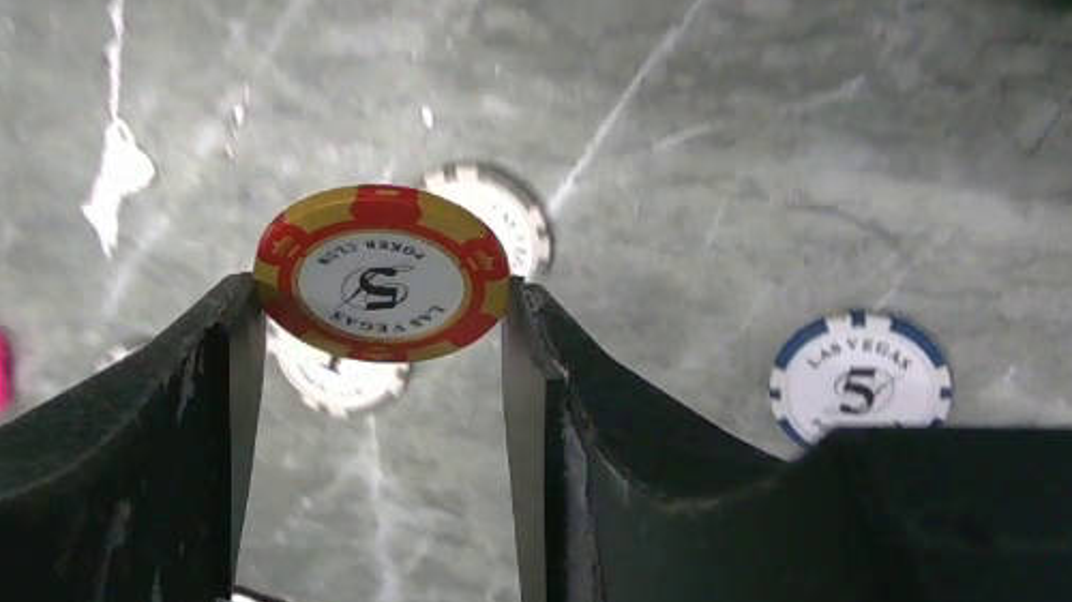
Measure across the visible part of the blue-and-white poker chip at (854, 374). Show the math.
Physical size ≈ 3.9 cm
Opposite edges: (770, 388), (944, 360)
Apparent size = √((944 − 770)² + (388 − 360)²) = 176 px
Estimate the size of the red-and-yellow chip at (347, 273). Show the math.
Physical size ≈ 3.8 cm
Opposite edges: (256, 273), (509, 273)
Apparent size = 509 − 256 = 253 px
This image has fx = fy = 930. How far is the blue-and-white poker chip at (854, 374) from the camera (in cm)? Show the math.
Distance from the camera = focal length × physical size ÷ apparent size = 930 × 3.9 ÷ 176 = 20.6 cm
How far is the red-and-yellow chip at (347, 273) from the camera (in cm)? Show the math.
Distance from the camera = focal length × physical size ÷ apparent size = 930 × 3.8 ÷ 253 = 14.0 cm
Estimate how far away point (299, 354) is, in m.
0.25
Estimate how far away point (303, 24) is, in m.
0.23
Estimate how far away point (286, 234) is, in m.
0.14
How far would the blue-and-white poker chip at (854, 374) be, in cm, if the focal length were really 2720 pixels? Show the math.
Distance from the camera = focal length × physical size ÷ apparent size = 2720 × 3.9 ÷ 176 = 60.3 cm
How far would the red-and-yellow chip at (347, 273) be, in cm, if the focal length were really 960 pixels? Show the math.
Distance from the camera = focal length × physical size ÷ apparent size = 960 × 3.8 ÷ 253 = 14.4 cm
